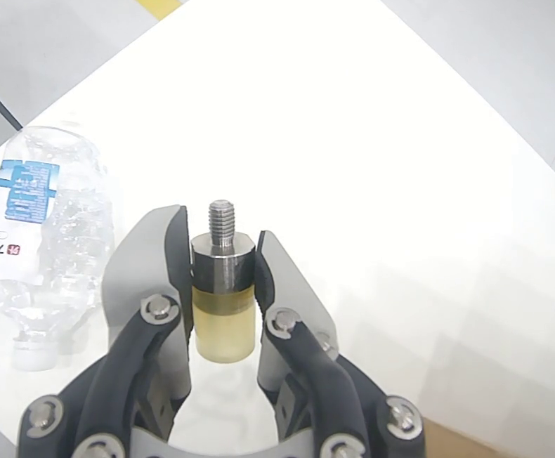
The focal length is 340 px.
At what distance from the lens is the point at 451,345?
361 millimetres

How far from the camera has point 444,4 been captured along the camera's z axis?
1.361m

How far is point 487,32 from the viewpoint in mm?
1399

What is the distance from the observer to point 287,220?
335 mm

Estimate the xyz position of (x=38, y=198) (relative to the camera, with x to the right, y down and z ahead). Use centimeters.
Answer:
(-17.1, -2.2, 21.9)

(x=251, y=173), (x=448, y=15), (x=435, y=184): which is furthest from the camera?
(x=448, y=15)

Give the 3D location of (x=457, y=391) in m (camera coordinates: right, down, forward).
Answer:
(0.183, 0.165, 0.353)

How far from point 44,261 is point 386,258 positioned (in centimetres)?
31.0

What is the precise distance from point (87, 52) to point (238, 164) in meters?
0.891

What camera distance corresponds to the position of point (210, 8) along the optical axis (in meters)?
0.353

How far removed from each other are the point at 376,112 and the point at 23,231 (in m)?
0.362

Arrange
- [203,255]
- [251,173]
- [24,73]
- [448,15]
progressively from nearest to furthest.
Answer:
[203,255]
[251,173]
[24,73]
[448,15]

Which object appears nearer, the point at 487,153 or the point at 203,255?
the point at 203,255

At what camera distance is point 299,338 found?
8.6cm

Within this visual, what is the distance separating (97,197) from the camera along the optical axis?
253 millimetres

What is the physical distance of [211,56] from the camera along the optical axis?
1.125ft

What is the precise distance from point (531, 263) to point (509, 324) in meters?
0.079

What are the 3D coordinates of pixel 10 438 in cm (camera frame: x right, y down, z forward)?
(-20.7, 16.5, 22.4)

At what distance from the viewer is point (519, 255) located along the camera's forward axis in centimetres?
40.8

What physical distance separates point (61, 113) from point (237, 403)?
0.308 m

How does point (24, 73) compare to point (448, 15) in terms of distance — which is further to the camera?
point (448, 15)

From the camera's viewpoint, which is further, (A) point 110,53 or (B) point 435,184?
(A) point 110,53

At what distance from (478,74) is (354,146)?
127.1cm
